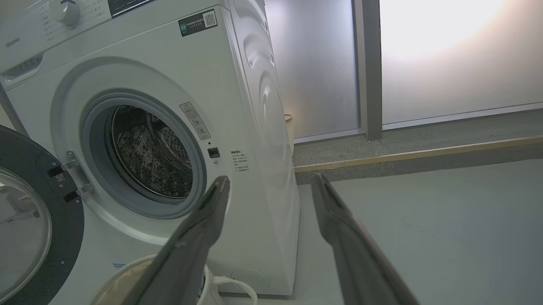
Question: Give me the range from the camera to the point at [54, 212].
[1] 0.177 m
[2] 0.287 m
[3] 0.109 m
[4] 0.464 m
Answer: 4

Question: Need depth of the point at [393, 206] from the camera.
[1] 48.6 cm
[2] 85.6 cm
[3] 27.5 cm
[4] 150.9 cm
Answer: 2

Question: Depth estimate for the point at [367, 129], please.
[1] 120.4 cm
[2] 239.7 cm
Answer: 1

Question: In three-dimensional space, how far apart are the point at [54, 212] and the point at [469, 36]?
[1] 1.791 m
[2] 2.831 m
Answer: 1

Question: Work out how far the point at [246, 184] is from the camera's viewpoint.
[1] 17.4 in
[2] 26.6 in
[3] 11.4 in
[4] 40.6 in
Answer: 1

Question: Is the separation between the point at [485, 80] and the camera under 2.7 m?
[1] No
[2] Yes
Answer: 2

